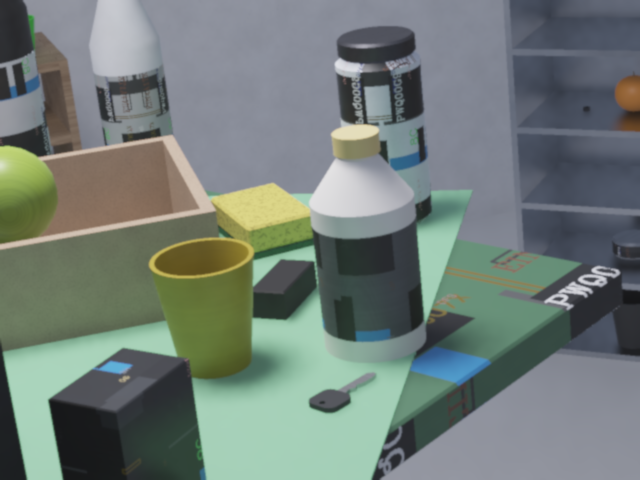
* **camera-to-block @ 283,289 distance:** 42.1in
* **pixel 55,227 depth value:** 49.3in
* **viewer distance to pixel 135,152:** 49.1in
